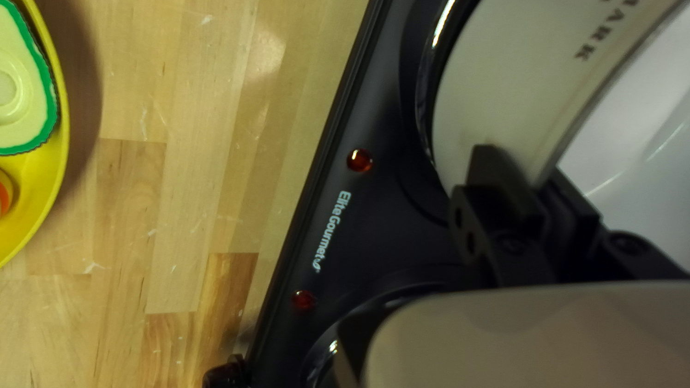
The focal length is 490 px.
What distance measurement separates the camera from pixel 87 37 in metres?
0.219

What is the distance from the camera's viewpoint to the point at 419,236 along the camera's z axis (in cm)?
29.0

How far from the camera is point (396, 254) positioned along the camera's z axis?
0.957ft

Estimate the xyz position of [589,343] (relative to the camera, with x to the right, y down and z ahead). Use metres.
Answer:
(0.034, 0.021, 0.072)

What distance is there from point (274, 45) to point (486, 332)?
0.707 feet

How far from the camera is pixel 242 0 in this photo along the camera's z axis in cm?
23.6

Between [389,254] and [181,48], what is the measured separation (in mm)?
161

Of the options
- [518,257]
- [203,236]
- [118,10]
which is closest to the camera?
[518,257]

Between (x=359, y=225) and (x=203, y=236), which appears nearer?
(x=359, y=225)

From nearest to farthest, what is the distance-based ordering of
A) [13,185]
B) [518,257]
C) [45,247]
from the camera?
[518,257], [13,185], [45,247]

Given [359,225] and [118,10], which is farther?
[359,225]

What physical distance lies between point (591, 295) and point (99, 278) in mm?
293

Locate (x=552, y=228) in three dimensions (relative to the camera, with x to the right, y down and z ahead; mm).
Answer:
(50, 8, 123)

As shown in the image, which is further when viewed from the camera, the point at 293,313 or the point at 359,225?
the point at 293,313

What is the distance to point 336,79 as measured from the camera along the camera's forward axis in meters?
0.282

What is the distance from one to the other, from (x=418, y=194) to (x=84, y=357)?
0.845 feet

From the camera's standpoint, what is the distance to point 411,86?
22.7cm

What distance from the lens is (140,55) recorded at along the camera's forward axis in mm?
233

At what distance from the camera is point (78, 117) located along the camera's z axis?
237 millimetres

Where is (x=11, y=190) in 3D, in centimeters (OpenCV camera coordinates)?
(-17.1, -0.2, 23.8)

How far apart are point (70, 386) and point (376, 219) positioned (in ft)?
0.853

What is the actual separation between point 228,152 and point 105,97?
72 millimetres

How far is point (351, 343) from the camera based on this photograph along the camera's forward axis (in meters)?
0.097
